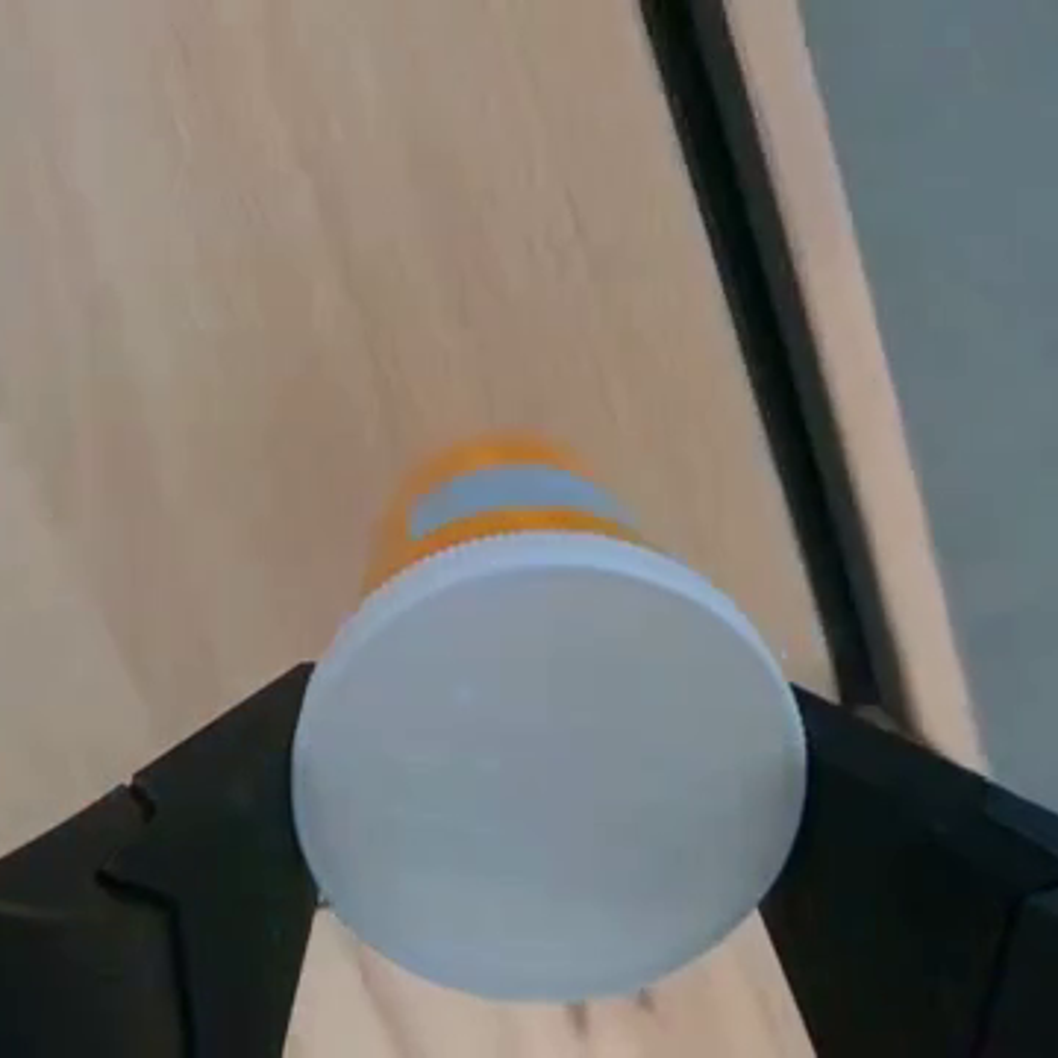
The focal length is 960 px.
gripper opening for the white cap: 0.04 m
